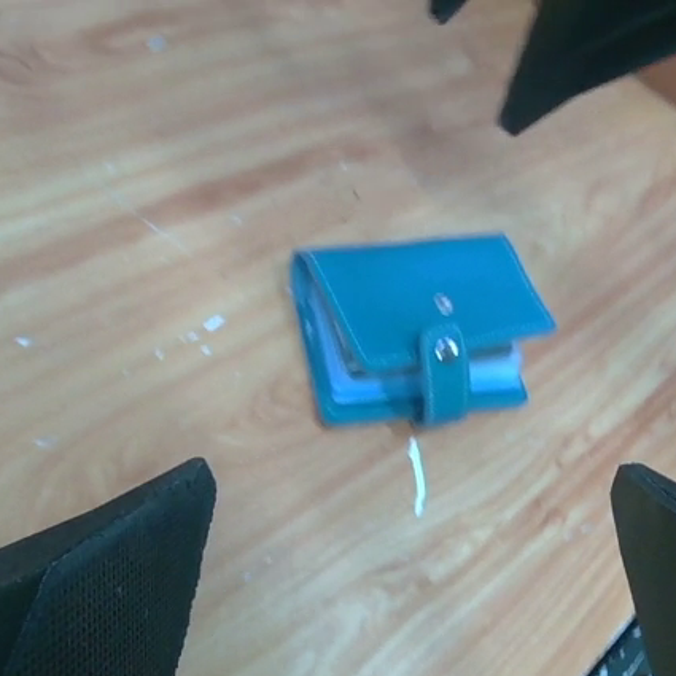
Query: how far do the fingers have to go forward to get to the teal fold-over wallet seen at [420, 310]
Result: roughly 13.2 cm
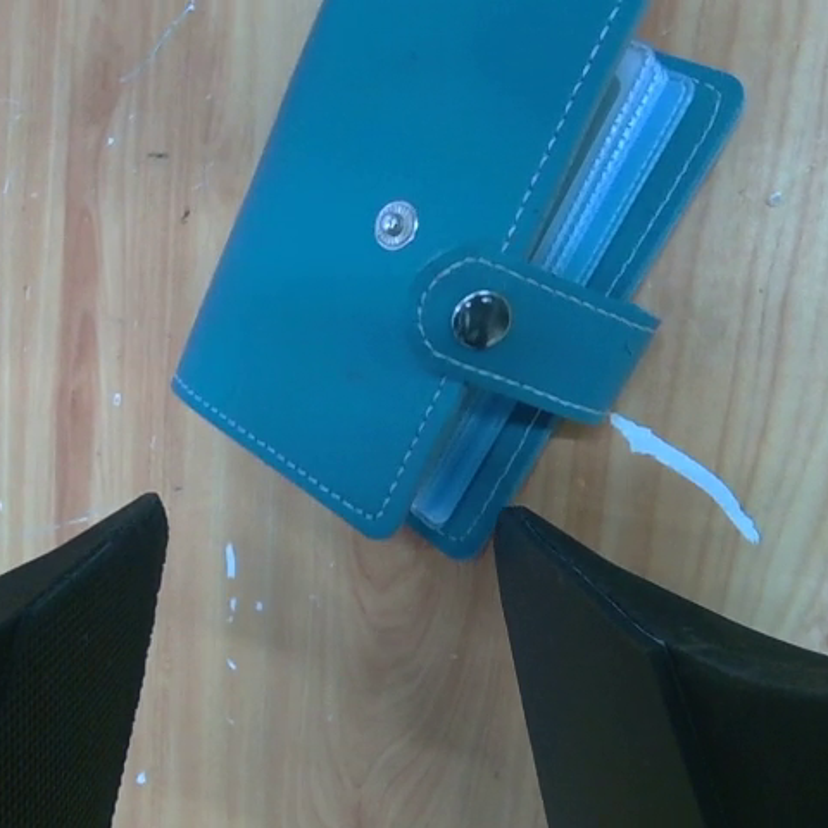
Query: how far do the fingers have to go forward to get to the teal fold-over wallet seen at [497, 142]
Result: roughly 3.2 cm
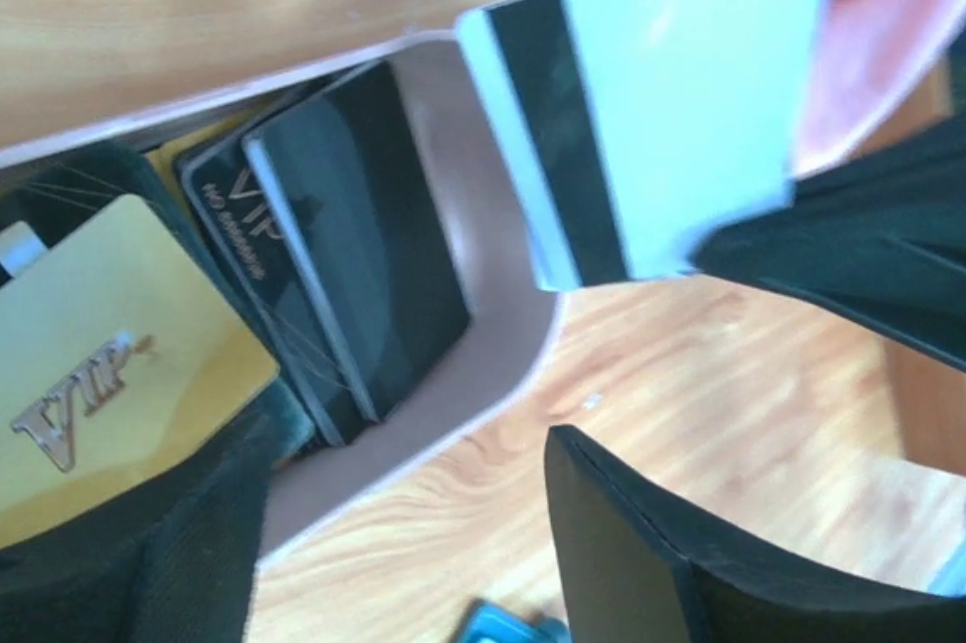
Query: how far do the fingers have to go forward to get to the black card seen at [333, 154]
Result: roughly 7.0 cm
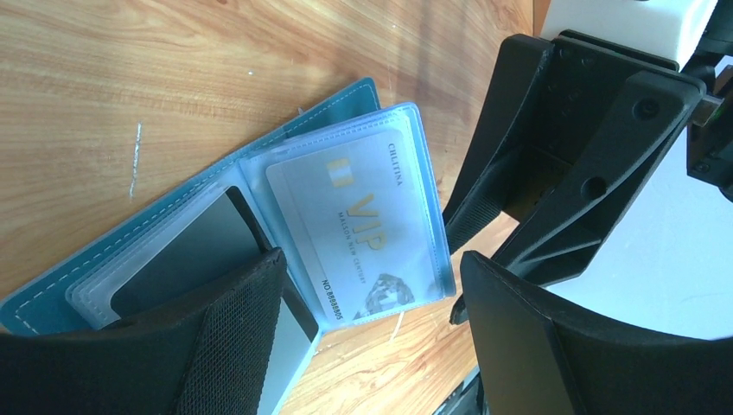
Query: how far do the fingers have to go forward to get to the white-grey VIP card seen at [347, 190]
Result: roughly 1.8 cm
